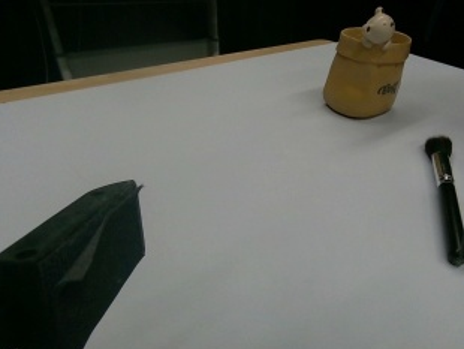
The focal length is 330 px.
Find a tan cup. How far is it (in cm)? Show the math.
Location: (365, 72)
Endpoints: (352, 117), (375, 44)
Apparent size = √((375 − 352)² + (117 − 44)²) = 77 px
Physical size ≈ 7.4 cm
Distance from the camera = focal length × physical size ÷ apparent size = 330 × 7.4 ÷ 77 = 31.7 cm
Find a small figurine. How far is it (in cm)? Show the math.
Location: (377, 29)
Endpoints: (363, 25), (394, 31)
Apparent size = √((394 − 363)² + (31 − 25)²) = 32 px
Physical size ≈ 2.9 cm
Distance from the camera = focal length × physical size ÷ apparent size = 330 × 2.9 ÷ 32 = 29.9 cm
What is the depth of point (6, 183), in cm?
23.4
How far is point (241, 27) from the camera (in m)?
1.774
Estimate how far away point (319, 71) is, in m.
0.483
